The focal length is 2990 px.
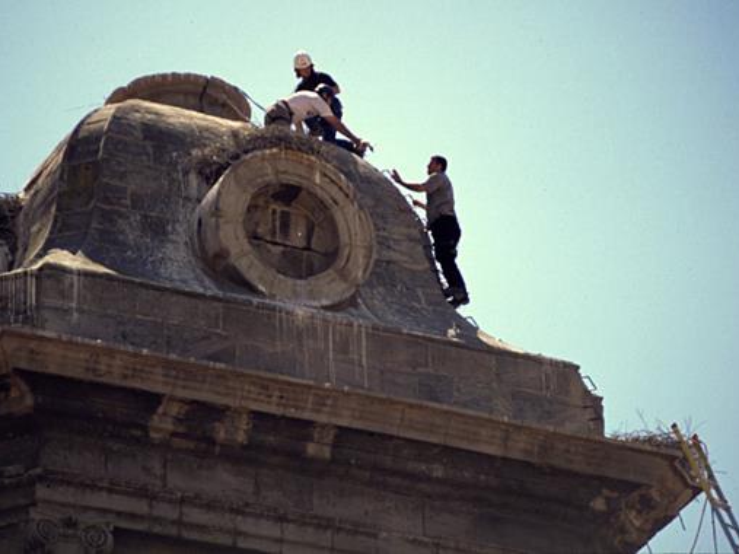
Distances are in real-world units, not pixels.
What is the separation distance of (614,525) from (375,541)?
2922 millimetres

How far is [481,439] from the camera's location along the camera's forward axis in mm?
31124

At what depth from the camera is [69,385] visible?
1161 inches

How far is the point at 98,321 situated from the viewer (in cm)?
3017

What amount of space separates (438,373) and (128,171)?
4002mm

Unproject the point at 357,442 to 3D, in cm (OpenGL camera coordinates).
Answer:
(-12, -170, -3072)

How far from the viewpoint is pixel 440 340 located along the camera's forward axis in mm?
32042

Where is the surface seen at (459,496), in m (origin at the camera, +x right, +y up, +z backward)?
(0.95, -2.30, -31.29)

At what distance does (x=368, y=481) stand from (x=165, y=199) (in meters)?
3.92

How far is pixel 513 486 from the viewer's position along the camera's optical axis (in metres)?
31.5

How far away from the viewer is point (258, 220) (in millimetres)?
32364

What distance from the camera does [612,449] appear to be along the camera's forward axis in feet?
104

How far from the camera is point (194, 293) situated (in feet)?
101

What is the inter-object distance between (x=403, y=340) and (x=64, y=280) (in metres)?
3.79

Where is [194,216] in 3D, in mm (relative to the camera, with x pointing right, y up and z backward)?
(-1884, 652, -32169)

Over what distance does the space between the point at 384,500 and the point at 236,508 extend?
67.7 inches

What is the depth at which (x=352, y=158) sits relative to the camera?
112ft

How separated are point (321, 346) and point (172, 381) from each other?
7.33ft
